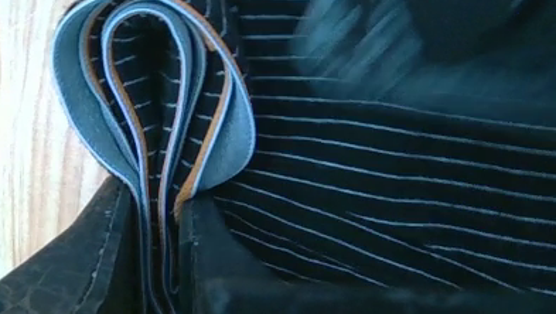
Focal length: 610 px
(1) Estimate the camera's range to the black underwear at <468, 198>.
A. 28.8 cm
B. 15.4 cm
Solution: B.
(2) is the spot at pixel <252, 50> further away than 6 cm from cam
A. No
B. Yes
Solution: B.
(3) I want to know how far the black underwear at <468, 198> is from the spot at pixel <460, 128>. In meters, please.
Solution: 0.017 m
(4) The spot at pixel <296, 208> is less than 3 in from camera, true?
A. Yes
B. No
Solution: B.
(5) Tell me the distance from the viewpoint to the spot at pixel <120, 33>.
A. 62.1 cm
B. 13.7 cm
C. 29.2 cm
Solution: B.
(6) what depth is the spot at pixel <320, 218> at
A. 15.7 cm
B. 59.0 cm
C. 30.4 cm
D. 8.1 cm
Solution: A.
